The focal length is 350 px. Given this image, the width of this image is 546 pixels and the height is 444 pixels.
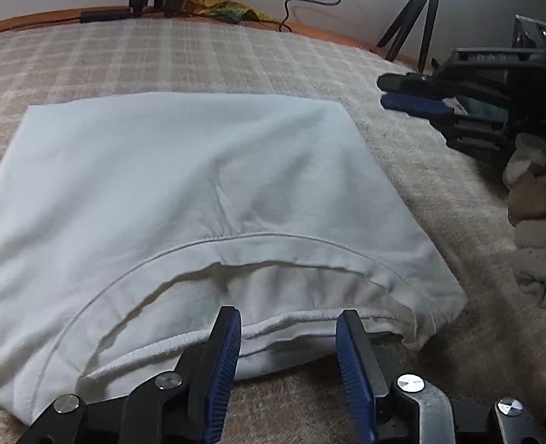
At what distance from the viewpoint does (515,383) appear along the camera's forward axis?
18.6 cm

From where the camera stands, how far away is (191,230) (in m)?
0.188

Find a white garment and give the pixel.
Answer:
(189,202)

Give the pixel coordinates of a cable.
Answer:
(339,1)

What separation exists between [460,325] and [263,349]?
0.470ft

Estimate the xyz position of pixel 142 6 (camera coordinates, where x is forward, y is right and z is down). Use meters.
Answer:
(0.386, -0.182, -0.298)

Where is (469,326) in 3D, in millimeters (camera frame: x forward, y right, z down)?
(208, 139, 74)

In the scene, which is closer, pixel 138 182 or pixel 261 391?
pixel 261 391

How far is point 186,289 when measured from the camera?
16.4 cm

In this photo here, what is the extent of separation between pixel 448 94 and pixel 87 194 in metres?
0.255

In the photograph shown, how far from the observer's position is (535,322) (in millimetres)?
232

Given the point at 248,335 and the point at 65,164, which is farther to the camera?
the point at 65,164

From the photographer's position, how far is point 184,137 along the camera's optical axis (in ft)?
0.759

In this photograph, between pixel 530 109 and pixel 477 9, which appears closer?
pixel 530 109

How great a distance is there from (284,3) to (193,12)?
0.532ft

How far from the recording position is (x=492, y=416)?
5.8 cm

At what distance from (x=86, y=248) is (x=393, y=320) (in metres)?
0.175

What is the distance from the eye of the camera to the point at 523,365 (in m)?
0.198

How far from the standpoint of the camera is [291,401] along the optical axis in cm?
14.9
